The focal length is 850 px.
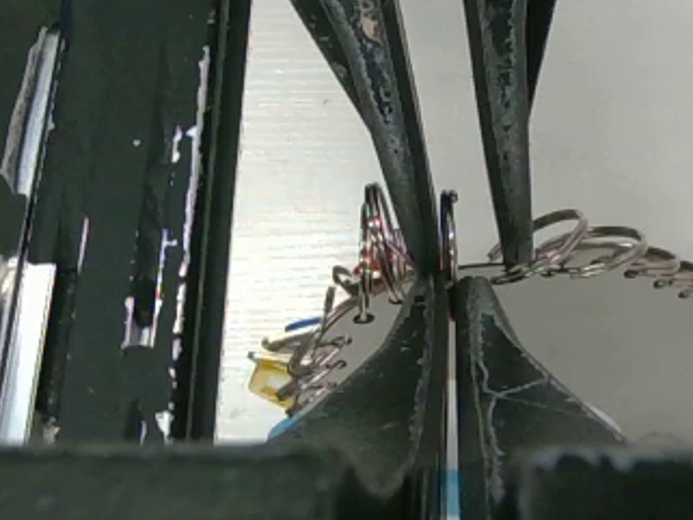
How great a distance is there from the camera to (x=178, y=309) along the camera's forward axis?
313 millimetres

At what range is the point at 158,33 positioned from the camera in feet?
1.144

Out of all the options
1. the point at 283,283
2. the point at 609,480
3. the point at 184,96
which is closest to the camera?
the point at 609,480

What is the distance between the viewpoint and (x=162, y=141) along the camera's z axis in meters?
0.334

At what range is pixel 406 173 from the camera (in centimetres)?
13.4

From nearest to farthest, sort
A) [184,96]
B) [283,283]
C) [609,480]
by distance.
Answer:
[609,480]
[283,283]
[184,96]

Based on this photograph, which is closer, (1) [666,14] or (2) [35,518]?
(2) [35,518]

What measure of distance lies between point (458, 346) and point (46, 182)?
259mm

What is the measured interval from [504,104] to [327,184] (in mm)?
198

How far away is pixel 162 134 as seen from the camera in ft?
1.100

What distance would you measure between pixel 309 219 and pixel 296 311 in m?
0.036

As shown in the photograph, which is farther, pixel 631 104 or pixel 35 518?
pixel 631 104

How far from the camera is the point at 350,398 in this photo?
93mm

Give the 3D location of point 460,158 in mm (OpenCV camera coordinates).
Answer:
(44, -39, 320)

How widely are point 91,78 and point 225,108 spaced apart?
55 mm

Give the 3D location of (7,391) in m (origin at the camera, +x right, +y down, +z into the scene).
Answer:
(-0.114, 0.044, 0.309)

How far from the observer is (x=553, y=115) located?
12.60 inches

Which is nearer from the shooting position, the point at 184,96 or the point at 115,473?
the point at 115,473

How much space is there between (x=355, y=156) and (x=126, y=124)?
0.090 metres

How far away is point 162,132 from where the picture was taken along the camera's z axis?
1.099ft

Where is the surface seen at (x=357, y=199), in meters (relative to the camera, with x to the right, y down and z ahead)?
(0.005, -0.023, 0.319)

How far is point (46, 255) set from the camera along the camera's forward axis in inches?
12.76

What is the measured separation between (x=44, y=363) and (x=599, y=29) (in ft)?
0.802
